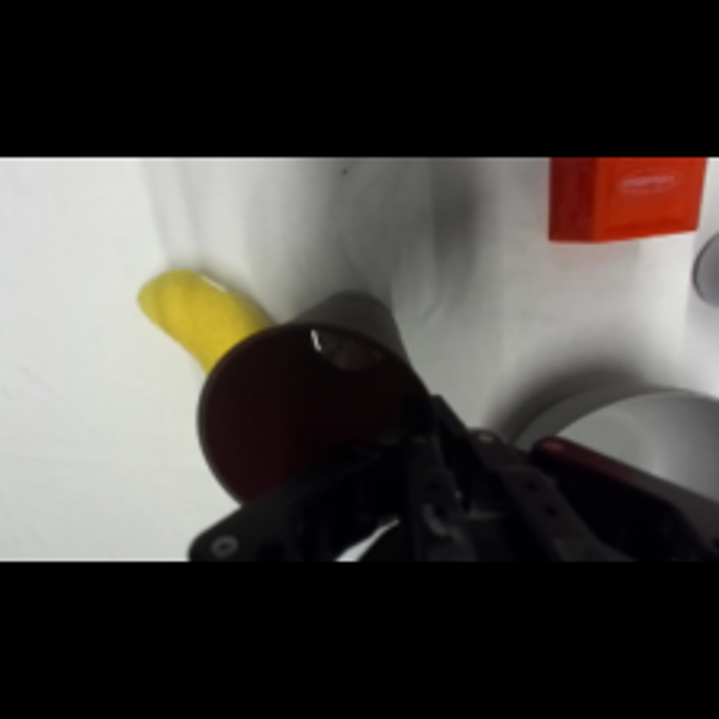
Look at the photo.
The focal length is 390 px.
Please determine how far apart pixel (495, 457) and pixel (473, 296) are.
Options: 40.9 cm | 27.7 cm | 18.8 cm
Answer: 18.8 cm
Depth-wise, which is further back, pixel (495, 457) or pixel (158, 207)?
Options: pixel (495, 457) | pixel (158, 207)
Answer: pixel (158, 207)
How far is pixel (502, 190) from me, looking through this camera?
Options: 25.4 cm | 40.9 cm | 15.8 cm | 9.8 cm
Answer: 25.4 cm
